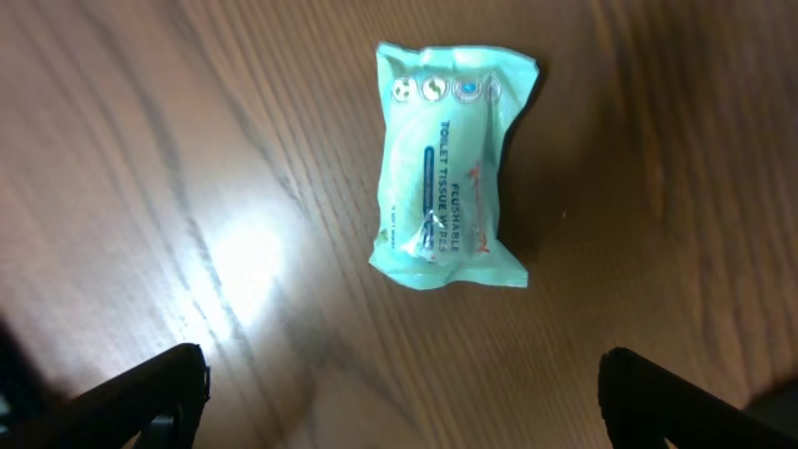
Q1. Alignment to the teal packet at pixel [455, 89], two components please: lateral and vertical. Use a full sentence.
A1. Lining up the fingers on the teal packet means moving them 25mm right and 46mm up.

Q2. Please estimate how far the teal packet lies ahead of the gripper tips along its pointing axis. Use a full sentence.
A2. The gripper's remaining advance to be level with the teal packet is 124mm.

